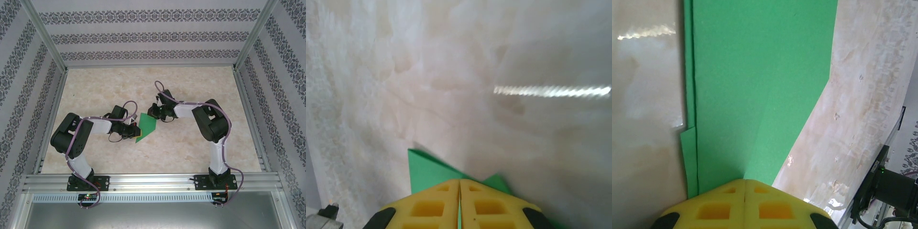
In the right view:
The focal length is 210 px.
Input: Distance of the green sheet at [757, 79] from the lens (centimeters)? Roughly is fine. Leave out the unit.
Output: 8
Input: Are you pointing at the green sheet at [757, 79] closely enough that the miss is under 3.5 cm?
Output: No
